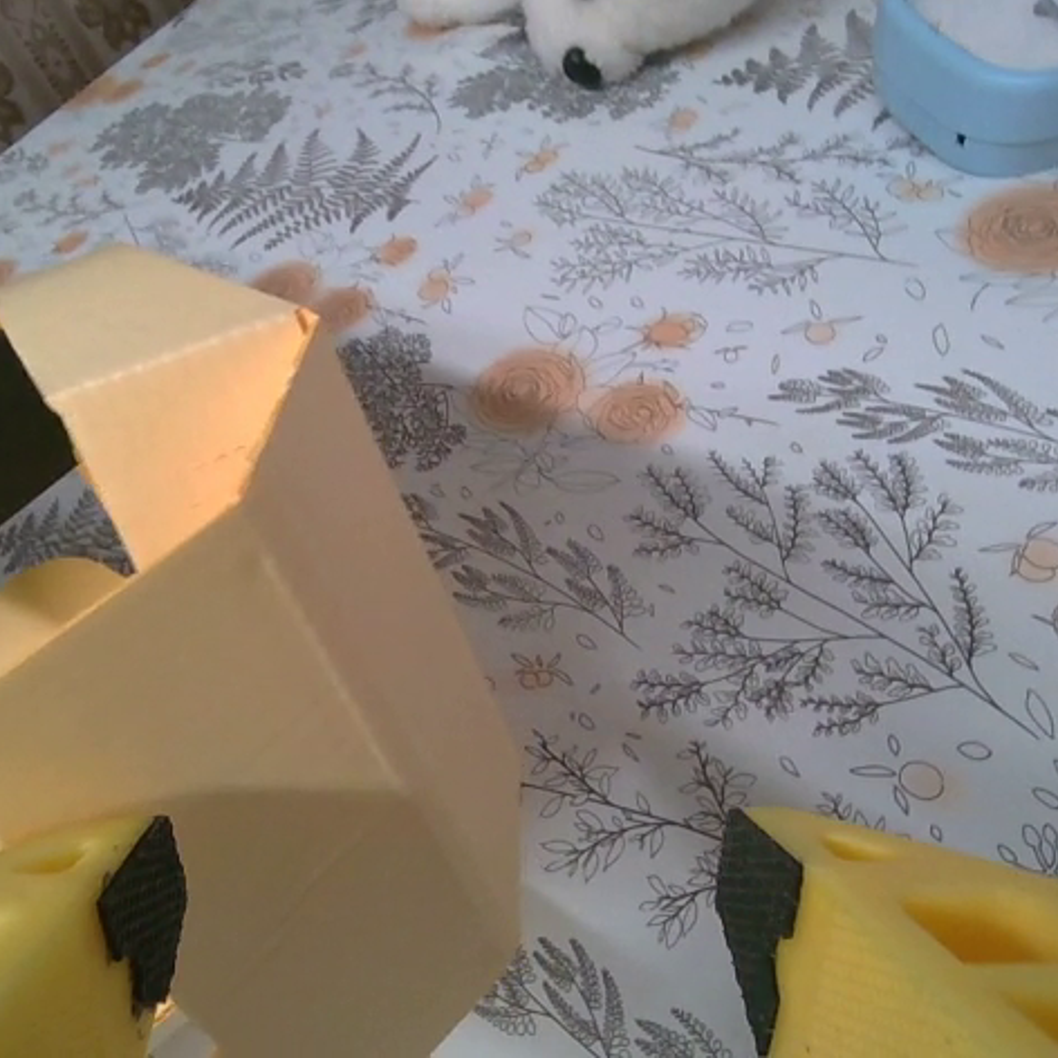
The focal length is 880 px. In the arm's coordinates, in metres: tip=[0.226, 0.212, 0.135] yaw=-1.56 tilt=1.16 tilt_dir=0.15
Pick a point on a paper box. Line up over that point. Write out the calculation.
Paper box: pixel (272, 689)
Where the gripper would land: (629, 1043)
Offset right in the image ≈ -0.018 m
Offset up in the image ≈ 0.017 m
Image right, in the arm's axes = (cos(yaw), sin(yaw)) = (cos(-1.56), sin(-1.56)) = (0.011, -1.000)
Image up, in the arm's axes = (-sin(yaw), cos(yaw)) = (1.000, 0.011)
Move = offset right × image right + offset up × image up = -0.018 × (0.011, -1.000) + 0.017 × (1.000, 0.011) = (0.017, 0.018) m
Target = tip + move = (0.226, 0.212) + (0.017, 0.018) = (0.243, 0.230) m
Length of the move = √(0.017² + 0.018²) = 0.025 m
Lined up to begin with (within 0.02 m)? 0.025 ≥ 0.02, so no
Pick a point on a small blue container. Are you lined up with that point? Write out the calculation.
Small blue container: pixel (996, 122)
Where the gripper would land: (629, 1043)
Offset right in the image ≈ 0.163 m
Offset up in the image ≈ 0.246 m
Image right, in the arm's axes = (cos(yaw), sin(yaw)) = (cos(-1.56), sin(-1.56)) = (0.011, -1.000)
Image up, in the arm's axes = (-sin(yaw), cos(yaw)) = (1.000, 0.011)
Move = offset right × image right + offset up × image up = 0.163 × (0.011, -1.000) + 0.246 × (1.000, 0.011) = (0.248, -0.160) m
Target = tip + move = (0.226, 0.212) + (0.248, -0.160) = (0.474, 0.052) m
Length of the move = √(0.248² + (-0.160)²) = 0.295 m
Lined up (within 0.02 m)? 0.295 ≥ 0.02, so no
